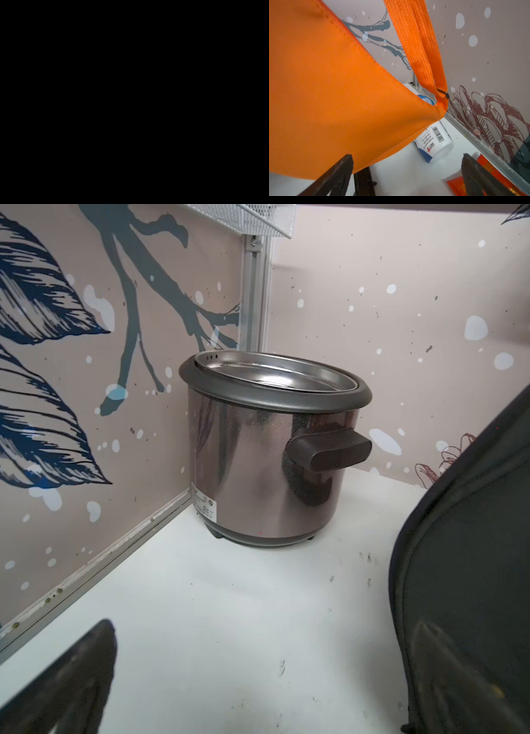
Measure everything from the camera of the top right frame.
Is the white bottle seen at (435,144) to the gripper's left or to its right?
right
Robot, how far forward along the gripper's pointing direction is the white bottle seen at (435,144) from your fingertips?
7.6 cm
